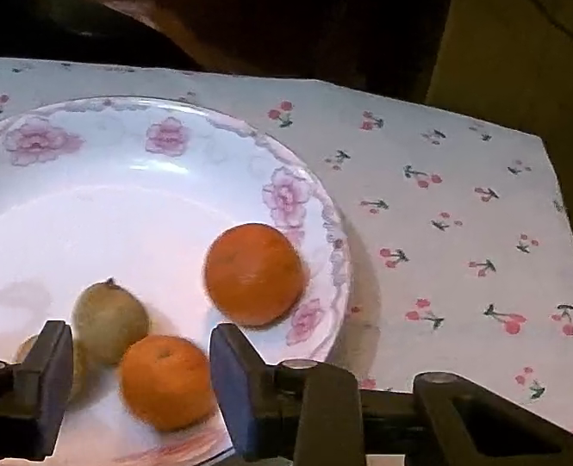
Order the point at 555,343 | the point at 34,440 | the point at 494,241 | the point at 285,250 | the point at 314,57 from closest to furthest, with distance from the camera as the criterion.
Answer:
the point at 34,440, the point at 285,250, the point at 555,343, the point at 494,241, the point at 314,57

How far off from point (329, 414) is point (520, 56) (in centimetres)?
28.6

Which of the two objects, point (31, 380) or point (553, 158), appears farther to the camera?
point (553, 158)

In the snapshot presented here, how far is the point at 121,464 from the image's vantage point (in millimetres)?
171

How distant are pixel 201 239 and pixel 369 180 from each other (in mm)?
89

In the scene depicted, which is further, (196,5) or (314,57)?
(314,57)

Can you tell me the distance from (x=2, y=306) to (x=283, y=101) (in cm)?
17.6

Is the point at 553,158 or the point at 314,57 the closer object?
the point at 553,158

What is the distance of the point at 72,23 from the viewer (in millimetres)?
428

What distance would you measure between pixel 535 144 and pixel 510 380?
0.508 ft

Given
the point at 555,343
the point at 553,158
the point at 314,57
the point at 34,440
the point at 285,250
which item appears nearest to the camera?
the point at 34,440

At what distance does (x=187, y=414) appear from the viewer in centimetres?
19.0

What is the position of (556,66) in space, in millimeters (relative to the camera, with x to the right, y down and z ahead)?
(150, -85, 318)

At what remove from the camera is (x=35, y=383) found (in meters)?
0.099

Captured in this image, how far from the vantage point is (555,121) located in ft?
1.109

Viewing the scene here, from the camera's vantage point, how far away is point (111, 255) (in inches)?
9.83

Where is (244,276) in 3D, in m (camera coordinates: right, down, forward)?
(-0.014, 0.015, 0.216)

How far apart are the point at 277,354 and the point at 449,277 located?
0.297 ft

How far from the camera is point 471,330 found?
0.248 metres

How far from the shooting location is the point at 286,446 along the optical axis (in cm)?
10.2

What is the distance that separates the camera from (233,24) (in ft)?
1.261

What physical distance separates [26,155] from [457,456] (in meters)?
0.244

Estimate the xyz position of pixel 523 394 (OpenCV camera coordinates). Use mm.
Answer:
(92, 62, 228)
